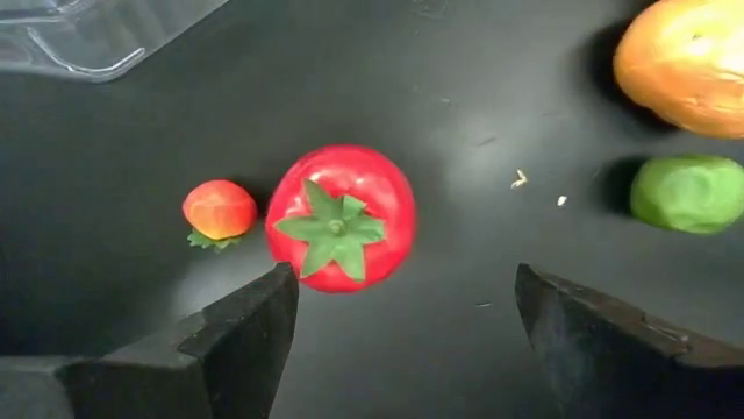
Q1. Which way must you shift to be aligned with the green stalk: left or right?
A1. Left

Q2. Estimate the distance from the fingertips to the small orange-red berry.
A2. 0.111 m

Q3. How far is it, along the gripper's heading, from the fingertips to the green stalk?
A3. 0.046 m

